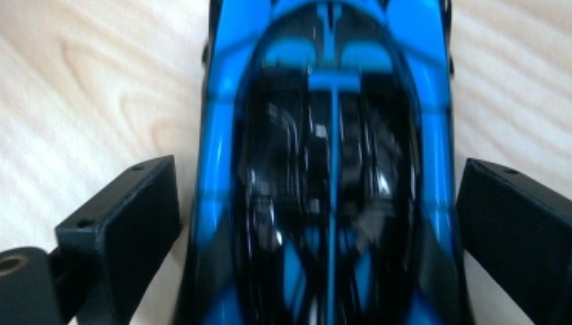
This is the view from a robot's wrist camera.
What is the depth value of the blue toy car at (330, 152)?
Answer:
around 0.074 metres
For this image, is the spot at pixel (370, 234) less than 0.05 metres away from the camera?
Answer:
no
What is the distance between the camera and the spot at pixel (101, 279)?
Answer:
around 0.060 metres
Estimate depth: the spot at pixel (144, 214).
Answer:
around 0.072 metres
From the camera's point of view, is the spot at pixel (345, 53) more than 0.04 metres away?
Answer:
yes
